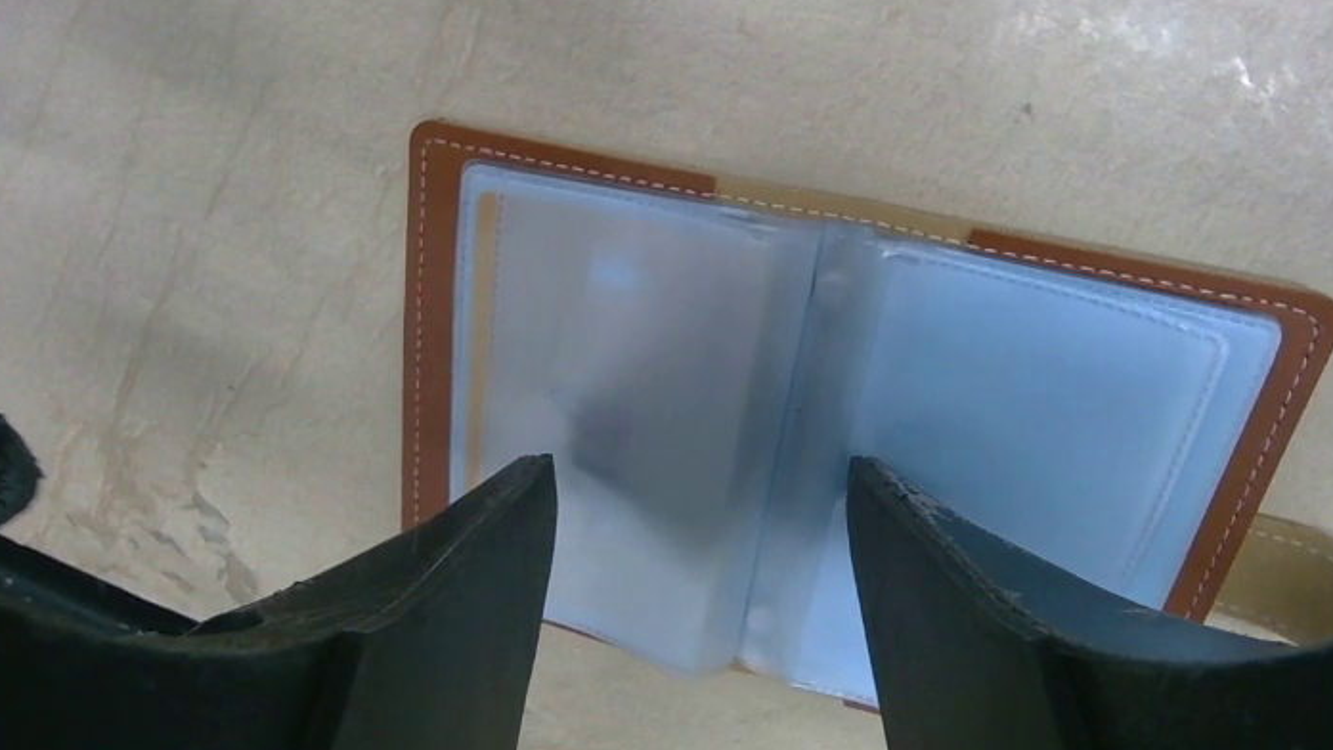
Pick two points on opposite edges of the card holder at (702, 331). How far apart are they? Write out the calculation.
True size: about 16.2 cm
Edges: (407, 368), (1248, 522)
Size in pixels = sqrt((1248 - 407)^2 + (522 - 368)^2) = 855 px
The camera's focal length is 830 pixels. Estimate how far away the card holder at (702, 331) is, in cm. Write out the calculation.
Distance = focal length * true size / size in pixels = 830 * 16.2 / 855 = 15.7 cm
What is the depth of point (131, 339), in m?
0.19
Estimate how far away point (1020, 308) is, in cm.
13.8
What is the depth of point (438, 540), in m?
0.10
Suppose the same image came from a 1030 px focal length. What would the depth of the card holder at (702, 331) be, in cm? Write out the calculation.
Distance = focal length * true size / size in pixels = 1030 * 16.2 / 855 = 19.5 cm
